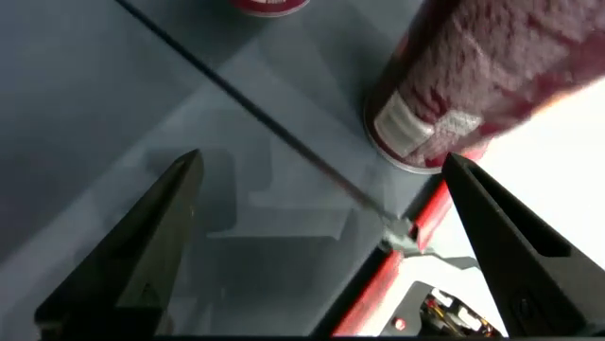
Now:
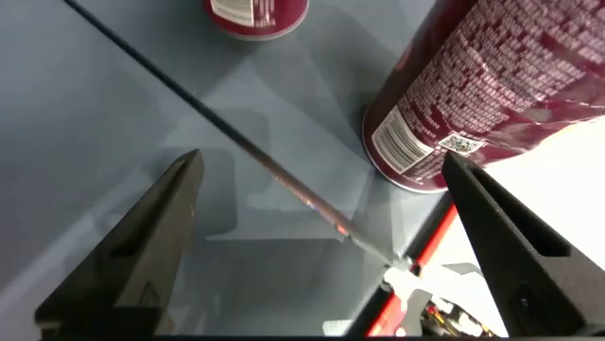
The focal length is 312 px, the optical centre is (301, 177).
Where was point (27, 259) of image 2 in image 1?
[58, 216]
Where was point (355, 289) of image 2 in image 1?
[356, 251]
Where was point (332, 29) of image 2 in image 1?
[338, 15]
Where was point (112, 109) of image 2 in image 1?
[133, 84]
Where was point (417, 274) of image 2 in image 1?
[413, 239]
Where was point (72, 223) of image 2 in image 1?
[97, 185]
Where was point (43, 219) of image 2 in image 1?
[72, 181]
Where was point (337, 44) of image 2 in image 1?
[343, 28]
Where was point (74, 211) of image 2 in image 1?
[99, 175]
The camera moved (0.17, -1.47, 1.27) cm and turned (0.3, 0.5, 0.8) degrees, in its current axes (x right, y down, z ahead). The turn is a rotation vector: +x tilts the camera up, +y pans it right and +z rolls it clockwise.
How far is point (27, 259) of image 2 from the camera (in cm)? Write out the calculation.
Match in image 1: (58, 216)
Lens distortion: small
With the camera's turn undone = (58, 216) rotated by (-0.3, -0.5, -0.8) degrees = (54, 221)
Parallax in y = 221 - 259 = -38 px
Pixels from centre = 221 - 177 = 44 px
Depth = (focal length * move down - pixels from centre * move ahead) / parallax = (312 * (-1.47) - 44 * 1.27) / (-38) = (-458.64 - 55.88) / (-38) = -514.52 / (-38) = 13.5 cm
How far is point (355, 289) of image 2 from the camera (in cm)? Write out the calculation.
Match in image 1: (356, 251)
Lens distortion: small
With the camera's turn undone = (356, 251) rotated by (-0.3, -0.5, -0.8) degrees = (354, 252)
Parallax in y = 252 - 289 = -37 px
Pixels from centre = 252 - 177 = 75 px
Depth = (focal length * move down - pixels from centre * move ahead) / parallax = (312 * (-1.47) - 75 * 1.27) / (-37) = (-458.64 - 95.25) / (-37) = -553.89 / (-37) = 15.0 cm
